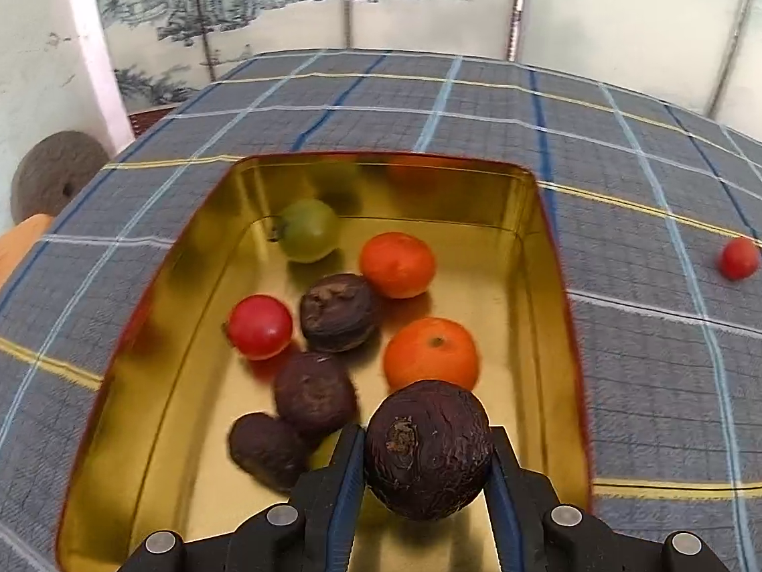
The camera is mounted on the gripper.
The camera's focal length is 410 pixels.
Operator: If the two objects were slid sideways until they lined up along the camera's line of sight, which would block the other from view, the dark wrinkled passion fruit at <428, 457> or the green fruit at <307, 229>?
A. the dark wrinkled passion fruit B. the green fruit
Robot: A.
Operator: If the dark wrinkled passion fruit at <428, 457> and the green fruit at <307, 229> were accidentally swapped, on which side of the dark wrinkled passion fruit at <428, 457> would the green fruit at <307, 229> then be, right or left?
A. left B. right
Robot: B.
Operator: Applying a synthetic depth-of-field filter focused right near the lens, which would lose more detail, the red tomato at <260, 326> or the dark wrinkled passion fruit at <428, 457>?
A. the dark wrinkled passion fruit B. the red tomato
Robot: B.
Operator: Moving sideways, through which edge could the gold tin tray at <105, 446> leave the frame only after the longer trip: left or right?
A. right B. left
Robot: A.
Operator: Reading the image from right to left, which do you come to first, the green fruit at <307, 229> or the dark wrinkled passion fruit at <428, 457>?
A. the dark wrinkled passion fruit B. the green fruit
Robot: A.
Operator: Trimming the picture strip by strip from its bottom, does the green fruit at <307, 229> survive longer than the red tomato at <260, 326>?
A. yes B. no
Robot: A.
